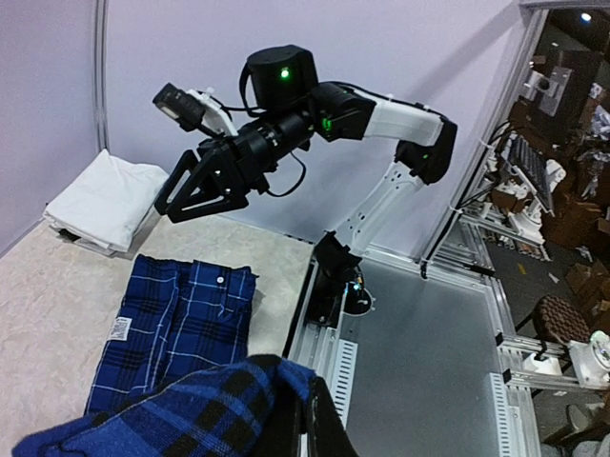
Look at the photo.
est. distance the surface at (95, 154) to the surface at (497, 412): 50 inches
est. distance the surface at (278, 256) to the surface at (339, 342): 10 inches
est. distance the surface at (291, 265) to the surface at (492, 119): 23 inches
